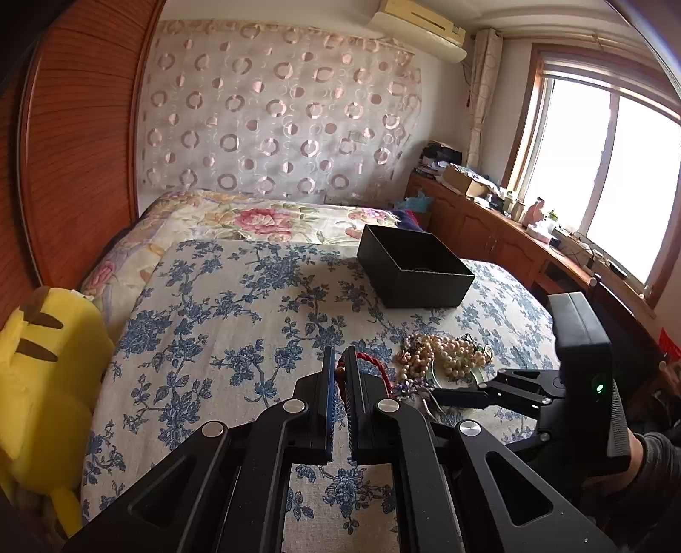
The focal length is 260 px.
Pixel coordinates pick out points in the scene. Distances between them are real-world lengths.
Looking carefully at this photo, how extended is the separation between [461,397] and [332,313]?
0.163m

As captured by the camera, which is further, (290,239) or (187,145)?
(187,145)

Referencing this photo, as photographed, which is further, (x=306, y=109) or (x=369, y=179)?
(x=369, y=179)

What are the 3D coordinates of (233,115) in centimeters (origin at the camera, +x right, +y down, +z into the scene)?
(-79.6, -129.7, 152.1)

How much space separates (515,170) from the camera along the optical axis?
1.592 metres

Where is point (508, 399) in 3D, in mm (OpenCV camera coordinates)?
(136, 89, 166)

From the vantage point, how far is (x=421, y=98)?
5.787ft

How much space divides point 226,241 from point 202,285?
114 mm

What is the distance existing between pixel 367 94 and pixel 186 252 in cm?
206.7

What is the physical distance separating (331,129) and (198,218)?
1351mm

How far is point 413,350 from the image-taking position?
265mm

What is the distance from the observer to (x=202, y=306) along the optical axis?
0.831ft

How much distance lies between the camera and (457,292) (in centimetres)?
33.3

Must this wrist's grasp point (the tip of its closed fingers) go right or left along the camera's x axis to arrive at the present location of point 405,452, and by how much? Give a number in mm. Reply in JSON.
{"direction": "right", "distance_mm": 17}

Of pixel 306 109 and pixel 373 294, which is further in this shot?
pixel 306 109

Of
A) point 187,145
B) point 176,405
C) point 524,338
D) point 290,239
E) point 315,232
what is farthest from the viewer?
point 187,145

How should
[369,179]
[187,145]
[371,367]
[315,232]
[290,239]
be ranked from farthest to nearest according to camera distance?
[369,179] → [187,145] → [315,232] → [290,239] → [371,367]

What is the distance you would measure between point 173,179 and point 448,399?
2.252 metres

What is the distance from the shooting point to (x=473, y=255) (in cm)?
160.8

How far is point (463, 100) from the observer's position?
1809 mm

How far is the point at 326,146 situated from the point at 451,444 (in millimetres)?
2187

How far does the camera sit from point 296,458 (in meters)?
0.065

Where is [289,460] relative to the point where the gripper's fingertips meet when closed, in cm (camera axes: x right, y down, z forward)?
(-1.5, 1.6, -6.6)

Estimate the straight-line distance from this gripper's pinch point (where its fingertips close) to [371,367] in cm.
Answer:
12.1

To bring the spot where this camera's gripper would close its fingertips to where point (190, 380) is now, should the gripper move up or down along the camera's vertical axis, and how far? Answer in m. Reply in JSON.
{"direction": "down", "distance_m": 0.040}

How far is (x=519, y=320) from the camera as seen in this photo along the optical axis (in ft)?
1.207

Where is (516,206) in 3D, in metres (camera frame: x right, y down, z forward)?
(1.259, -0.593, 1.493)
